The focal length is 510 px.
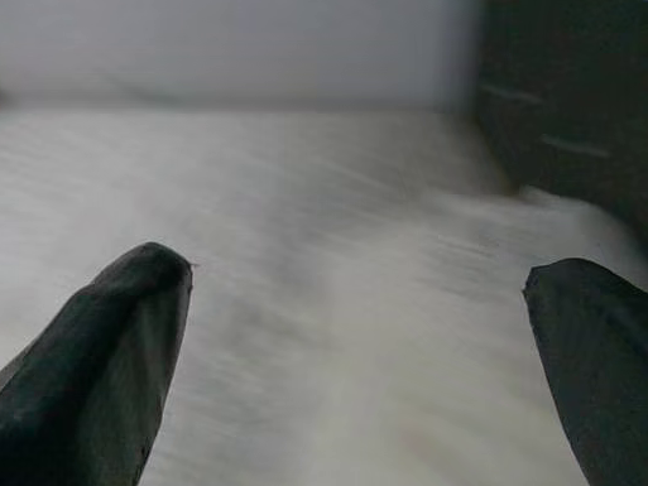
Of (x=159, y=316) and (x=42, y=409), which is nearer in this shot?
(x=42, y=409)

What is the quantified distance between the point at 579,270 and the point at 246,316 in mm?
580

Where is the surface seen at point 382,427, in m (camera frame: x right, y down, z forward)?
(0.039, 0.124, 0.344)

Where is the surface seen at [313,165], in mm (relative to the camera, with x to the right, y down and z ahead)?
(-20, -150, 1006)

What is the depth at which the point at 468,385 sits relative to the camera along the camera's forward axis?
1.115 ft

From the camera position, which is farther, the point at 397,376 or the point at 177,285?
the point at 397,376

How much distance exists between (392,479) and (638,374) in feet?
0.895

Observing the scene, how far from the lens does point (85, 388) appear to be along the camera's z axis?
0.193ft

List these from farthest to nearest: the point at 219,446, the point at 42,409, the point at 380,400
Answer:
the point at 219,446
the point at 380,400
the point at 42,409

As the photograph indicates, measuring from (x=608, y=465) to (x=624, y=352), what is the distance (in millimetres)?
19

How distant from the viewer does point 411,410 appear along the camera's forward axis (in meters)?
0.342

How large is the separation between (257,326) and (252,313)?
2.5 centimetres

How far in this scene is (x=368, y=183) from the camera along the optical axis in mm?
936

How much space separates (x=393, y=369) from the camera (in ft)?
1.250

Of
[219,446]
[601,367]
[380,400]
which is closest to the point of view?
[601,367]

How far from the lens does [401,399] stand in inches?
13.94

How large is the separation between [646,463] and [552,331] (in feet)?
0.096

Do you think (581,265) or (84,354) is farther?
(581,265)

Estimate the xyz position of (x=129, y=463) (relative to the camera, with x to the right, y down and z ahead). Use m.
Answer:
(-0.028, 0.032, 0.072)

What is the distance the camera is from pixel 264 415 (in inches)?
20.65

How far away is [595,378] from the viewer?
7.9 centimetres

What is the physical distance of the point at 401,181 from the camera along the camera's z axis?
944 mm

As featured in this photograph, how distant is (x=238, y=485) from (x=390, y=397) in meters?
0.196
